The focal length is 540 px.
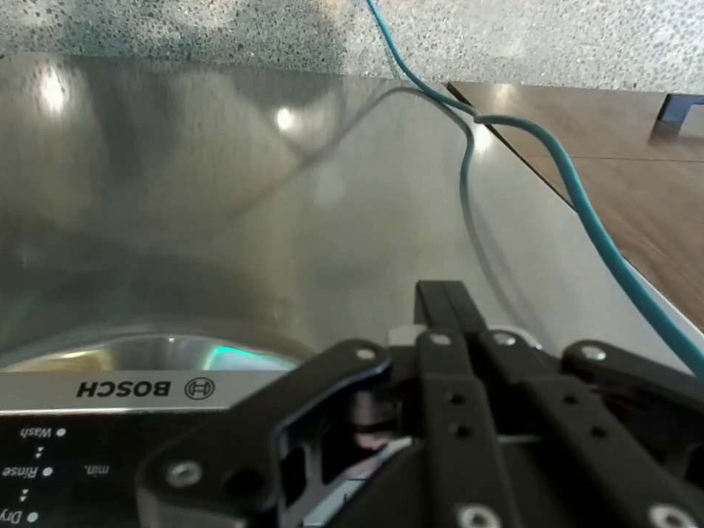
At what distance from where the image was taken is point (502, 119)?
0.440 m

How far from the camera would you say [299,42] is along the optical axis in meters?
0.816

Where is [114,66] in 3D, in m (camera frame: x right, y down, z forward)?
(-0.311, -0.259, 0.700)

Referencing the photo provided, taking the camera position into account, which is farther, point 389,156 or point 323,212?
point 389,156

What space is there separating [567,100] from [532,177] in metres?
0.332

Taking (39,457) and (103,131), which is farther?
(103,131)

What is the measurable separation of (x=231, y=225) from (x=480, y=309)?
0.579 feet

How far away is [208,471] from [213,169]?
1.292 feet

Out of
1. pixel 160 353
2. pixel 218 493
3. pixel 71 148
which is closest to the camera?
pixel 218 493

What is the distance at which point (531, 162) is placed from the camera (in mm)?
546

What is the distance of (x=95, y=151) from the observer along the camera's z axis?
45.7 centimetres

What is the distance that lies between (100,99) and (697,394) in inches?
24.39

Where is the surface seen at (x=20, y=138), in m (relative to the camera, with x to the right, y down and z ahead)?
(-0.289, -0.110, 0.464)

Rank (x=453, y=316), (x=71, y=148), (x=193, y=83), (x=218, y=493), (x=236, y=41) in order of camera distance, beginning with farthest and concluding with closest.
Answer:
(x=236, y=41), (x=193, y=83), (x=71, y=148), (x=453, y=316), (x=218, y=493)

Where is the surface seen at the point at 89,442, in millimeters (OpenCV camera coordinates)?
(-93, 64, 189)

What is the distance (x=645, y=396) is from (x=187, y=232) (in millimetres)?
304

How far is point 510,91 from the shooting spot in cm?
77.1

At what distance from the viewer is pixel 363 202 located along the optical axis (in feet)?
1.389

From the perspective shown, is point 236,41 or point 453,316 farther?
point 236,41

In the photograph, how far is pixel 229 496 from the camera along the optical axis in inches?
3.38

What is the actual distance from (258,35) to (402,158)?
0.423m

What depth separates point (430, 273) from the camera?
0.345 metres

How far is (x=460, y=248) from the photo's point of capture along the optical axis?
1.235ft
